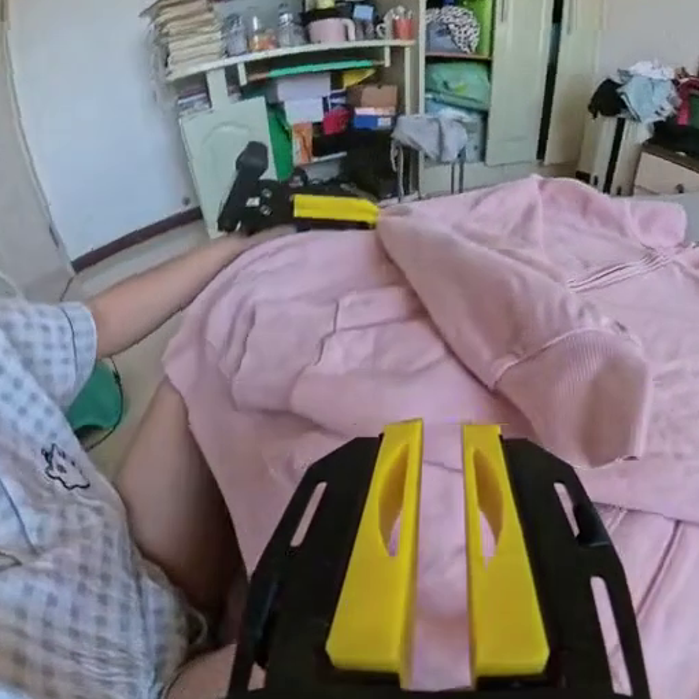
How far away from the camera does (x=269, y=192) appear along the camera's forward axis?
0.56 meters

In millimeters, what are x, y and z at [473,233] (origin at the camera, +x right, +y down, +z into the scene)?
(170, -171, 531)

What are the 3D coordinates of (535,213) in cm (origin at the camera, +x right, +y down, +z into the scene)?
(30.6, -24.9, 60.8)

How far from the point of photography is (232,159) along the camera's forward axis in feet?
6.90

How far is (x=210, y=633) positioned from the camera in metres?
0.41

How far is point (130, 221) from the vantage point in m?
2.68

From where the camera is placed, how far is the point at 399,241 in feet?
1.52

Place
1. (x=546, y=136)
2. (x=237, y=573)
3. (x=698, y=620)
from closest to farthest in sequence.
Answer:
(x=698, y=620) → (x=237, y=573) → (x=546, y=136)

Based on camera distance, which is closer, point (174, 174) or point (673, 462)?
point (673, 462)

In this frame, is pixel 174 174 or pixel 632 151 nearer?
pixel 632 151

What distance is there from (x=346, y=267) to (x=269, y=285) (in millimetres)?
95

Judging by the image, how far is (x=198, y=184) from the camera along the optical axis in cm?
212.4

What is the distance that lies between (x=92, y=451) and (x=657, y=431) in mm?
1532

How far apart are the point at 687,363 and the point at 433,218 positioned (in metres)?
0.41

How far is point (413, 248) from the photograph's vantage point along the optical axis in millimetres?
435

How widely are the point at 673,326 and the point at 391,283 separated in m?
0.33

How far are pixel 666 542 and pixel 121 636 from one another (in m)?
0.45

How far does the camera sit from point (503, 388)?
276 millimetres

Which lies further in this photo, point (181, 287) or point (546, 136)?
point (546, 136)

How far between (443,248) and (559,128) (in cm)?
298.8

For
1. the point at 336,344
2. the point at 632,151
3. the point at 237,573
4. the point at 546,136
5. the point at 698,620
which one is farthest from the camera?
the point at 546,136

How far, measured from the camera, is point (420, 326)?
0.36 metres

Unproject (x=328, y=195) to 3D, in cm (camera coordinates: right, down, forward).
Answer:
(-3.8, -22.8, 56.8)
